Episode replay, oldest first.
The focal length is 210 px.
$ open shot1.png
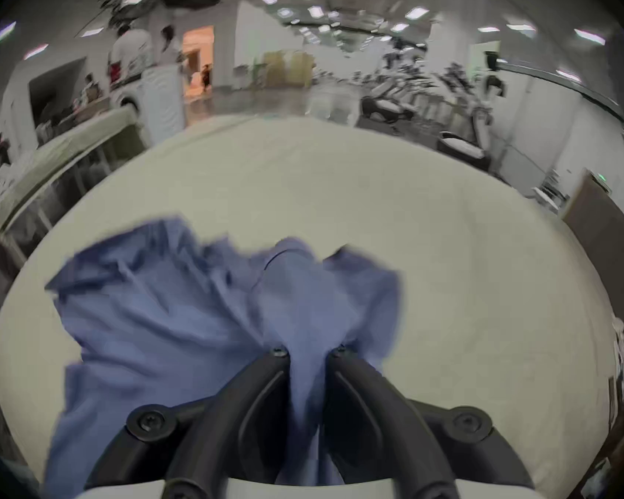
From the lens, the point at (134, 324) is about 13.2 cm away.
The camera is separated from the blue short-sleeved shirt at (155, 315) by 13.9 cm.
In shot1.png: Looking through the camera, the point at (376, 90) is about 267.7 cm away.
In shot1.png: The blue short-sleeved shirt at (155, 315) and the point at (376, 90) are 385.5 cm apart.
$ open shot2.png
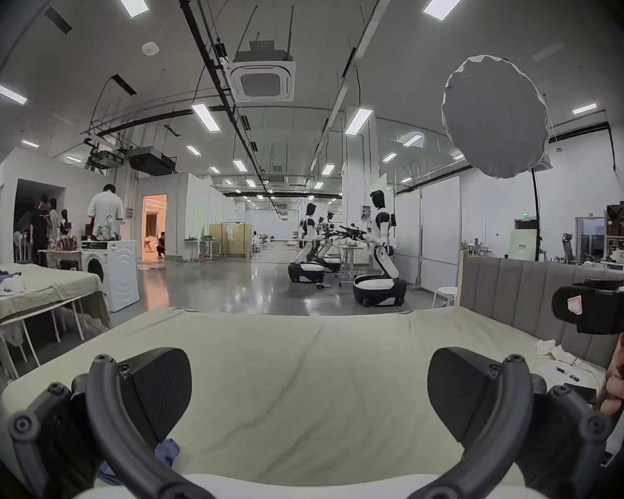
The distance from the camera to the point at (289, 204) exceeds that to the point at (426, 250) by 455.1 cm.
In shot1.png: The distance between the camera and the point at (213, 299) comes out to 17.9 cm.
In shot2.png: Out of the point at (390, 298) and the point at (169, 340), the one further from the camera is the point at (390, 298).
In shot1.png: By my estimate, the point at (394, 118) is 280.6 cm from the camera.
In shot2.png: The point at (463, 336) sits 77.2 cm from the camera.
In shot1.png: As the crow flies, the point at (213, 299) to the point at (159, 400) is 10.4 cm.
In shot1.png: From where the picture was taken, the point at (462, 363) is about 16.6 cm away.
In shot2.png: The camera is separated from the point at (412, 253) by 364.3 cm.
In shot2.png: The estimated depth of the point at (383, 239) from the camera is 258.8 cm.
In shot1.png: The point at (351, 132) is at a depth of 65.0 cm.
